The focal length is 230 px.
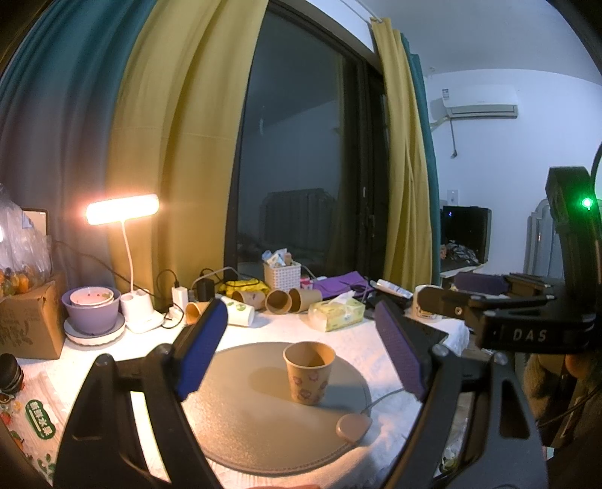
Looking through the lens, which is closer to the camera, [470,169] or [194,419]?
[194,419]

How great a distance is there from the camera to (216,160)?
0.58 m

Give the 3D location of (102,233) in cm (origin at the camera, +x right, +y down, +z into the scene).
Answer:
(-47.4, -2.4, 40.6)

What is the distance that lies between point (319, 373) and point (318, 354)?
0.06m

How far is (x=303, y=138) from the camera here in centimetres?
98.9

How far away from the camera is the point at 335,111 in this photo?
1138 mm

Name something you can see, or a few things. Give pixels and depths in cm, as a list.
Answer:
- round grey mat (245, 425): 23.0 cm
- paper cup (309, 372): 26.1 cm

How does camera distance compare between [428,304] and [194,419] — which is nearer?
[428,304]

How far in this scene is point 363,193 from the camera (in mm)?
1243

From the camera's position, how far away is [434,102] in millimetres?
1741

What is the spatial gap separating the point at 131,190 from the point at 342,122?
1172 millimetres

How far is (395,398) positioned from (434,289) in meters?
0.26

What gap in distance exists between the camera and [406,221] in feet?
3.81

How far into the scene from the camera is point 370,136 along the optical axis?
1232mm

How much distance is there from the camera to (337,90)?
112.2cm

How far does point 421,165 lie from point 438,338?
3.490 feet

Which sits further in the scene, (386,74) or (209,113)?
(386,74)

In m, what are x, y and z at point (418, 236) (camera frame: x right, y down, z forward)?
(0.668, -0.038, 1.168)
